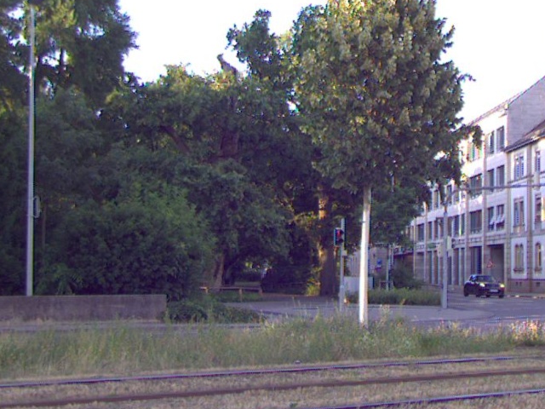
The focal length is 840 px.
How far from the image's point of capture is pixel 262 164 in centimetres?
5006

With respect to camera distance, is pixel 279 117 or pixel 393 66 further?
pixel 279 117

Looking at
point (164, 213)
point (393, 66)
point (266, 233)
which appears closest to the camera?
point (393, 66)

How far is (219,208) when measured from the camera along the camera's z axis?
47.6 meters

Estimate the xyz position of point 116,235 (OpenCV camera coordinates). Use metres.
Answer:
(-4.85, 0.96, 26.36)

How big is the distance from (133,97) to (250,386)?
3612 centimetres

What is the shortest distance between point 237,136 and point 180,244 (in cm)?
2461

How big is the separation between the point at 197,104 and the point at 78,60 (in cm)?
1082

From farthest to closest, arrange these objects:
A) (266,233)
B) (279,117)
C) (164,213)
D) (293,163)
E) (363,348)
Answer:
1. (293,163)
2. (279,117)
3. (266,233)
4. (164,213)
5. (363,348)

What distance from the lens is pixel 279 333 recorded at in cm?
1422

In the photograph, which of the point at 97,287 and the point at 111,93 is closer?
the point at 97,287

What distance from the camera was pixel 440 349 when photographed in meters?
13.3

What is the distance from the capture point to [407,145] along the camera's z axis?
16174 mm

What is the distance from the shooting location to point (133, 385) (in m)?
9.29

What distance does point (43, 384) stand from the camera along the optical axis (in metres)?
9.23

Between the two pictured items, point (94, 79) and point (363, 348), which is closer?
point (363, 348)

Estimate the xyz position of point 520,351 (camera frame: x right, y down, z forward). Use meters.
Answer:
(3.93, 2.24, 13.01)

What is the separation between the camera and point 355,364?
11.3 m

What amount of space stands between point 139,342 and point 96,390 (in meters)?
4.19

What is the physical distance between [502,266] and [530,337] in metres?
61.3

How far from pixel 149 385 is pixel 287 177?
50.0 metres

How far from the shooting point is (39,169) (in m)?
28.4

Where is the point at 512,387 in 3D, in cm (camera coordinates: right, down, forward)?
(260, 191, 891)
